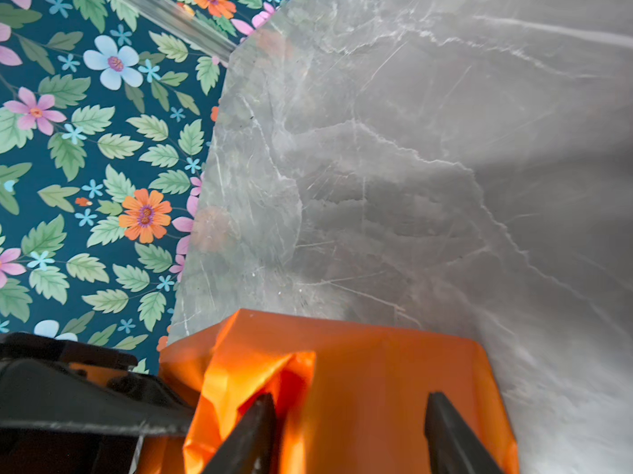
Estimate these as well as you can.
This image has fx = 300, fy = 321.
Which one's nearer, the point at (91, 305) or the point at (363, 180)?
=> the point at (363, 180)
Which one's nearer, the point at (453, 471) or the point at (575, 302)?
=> the point at (453, 471)
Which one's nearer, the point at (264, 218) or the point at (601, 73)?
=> the point at (601, 73)
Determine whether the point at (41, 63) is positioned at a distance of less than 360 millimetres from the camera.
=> nope
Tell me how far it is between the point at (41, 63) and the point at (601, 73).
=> 765 millimetres
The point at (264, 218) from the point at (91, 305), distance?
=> 451 millimetres
